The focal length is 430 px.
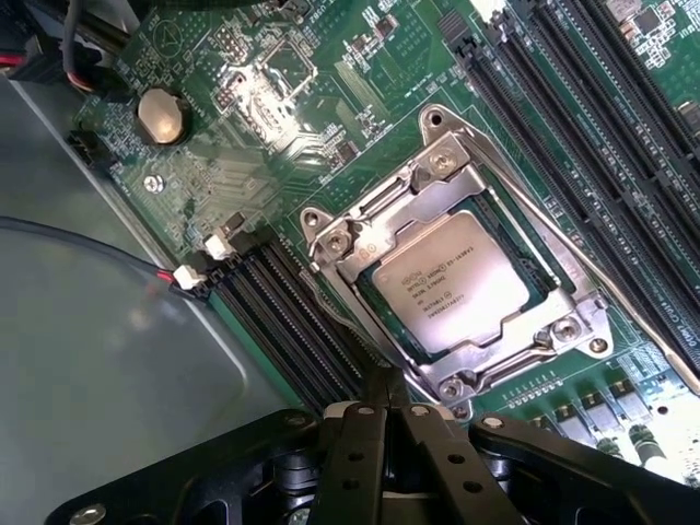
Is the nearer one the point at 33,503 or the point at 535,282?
the point at 33,503

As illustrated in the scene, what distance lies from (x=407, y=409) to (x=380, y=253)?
57 millimetres

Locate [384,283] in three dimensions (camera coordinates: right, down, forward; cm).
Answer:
(1.3, 0.6, 15.6)

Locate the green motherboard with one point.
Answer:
(219,185)

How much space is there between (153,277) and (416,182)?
11.3cm

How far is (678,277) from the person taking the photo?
0.13m

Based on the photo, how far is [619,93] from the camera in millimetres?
123

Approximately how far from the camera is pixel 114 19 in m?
0.18

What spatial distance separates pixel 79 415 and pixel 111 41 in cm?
14.4

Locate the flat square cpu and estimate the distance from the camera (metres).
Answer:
(454,279), 0.148 metres

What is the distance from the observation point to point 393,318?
0.531 feet

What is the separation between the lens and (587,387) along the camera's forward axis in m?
0.15

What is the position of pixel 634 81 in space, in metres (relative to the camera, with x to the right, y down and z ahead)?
(0.081, -0.053, 0.121)

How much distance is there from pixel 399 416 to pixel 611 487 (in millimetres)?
51

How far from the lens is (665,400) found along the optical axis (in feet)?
0.48

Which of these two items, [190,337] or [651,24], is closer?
[651,24]

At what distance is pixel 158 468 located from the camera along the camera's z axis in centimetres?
8.5

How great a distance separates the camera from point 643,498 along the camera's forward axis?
0.07m

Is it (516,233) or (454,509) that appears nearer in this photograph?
(454,509)
